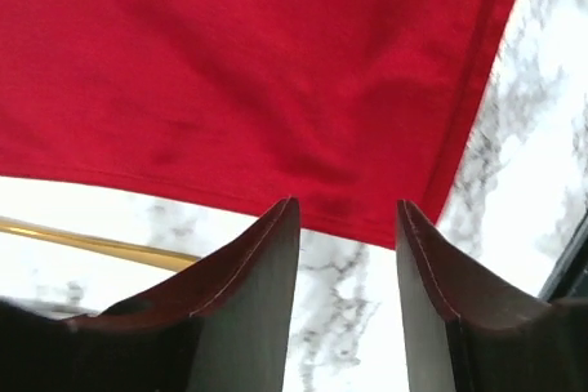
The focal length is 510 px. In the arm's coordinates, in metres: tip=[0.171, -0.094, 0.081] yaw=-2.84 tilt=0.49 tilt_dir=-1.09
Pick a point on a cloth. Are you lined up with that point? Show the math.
Cloth: at (234, 22)
Spot straight below the gripper: (364, 131)
Offset right in the image ~ -0.051 m
Offset up in the image ~ 0.044 m
Image right, in the arm's axes = (cos(yaw), sin(yaw)) = (cos(-2.84), sin(-2.84)) = (-0.955, -0.297)
Image up, in the arm's axes = (-sin(yaw), cos(yaw)) = (0.297, -0.955)
Move = offset right * image right + offset up * image up = -0.051 * (-0.955, -0.297) + 0.044 * (0.297, -0.955) = (0.062, -0.027) m
Goal = tip + move = (0.171, -0.094) + (0.062, -0.027) = (0.233, -0.121) m
Length of the move = sqrt(0.062**2 + (-0.027)**2) = 0.068 m
Lined up (within 0.02 m)? 0.068 >= 0.02, so no
